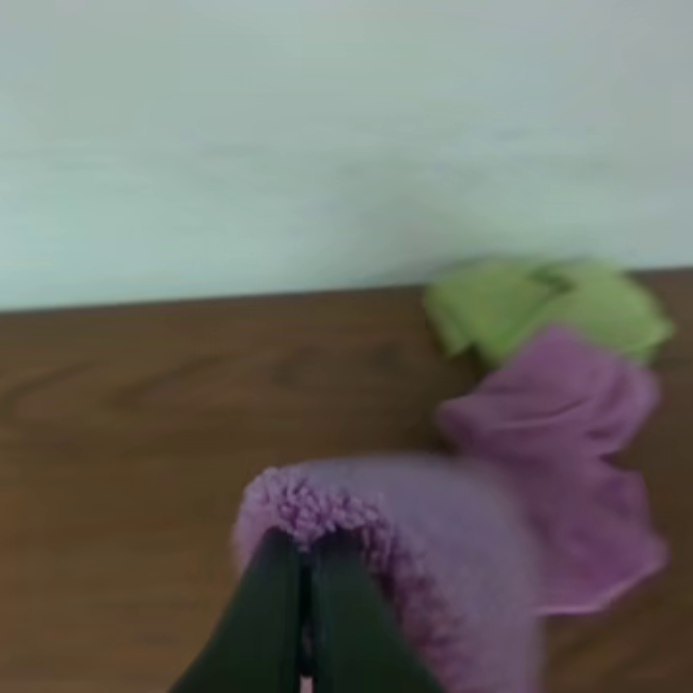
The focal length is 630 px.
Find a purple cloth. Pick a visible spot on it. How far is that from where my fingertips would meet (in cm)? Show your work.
Where the fingertips would meet: pixel (295, 573), depth ≈ 9.5 cm
Purple cloth: pixel (553, 414), depth ≈ 47.2 cm
Forward = object depth - fingertip depth = 47.2 - 9.5 = 37.7 cm
Right of the fingertips ≈ 19.5 cm
Down from the fingertips ≈ 1.9 cm
Total distance = √(forward² + right² + down²) = √(37.7² + 19.5² + 1.9²) = 42.5 cm
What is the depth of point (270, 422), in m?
0.524
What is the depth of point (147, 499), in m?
0.486
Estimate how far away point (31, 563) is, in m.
0.458
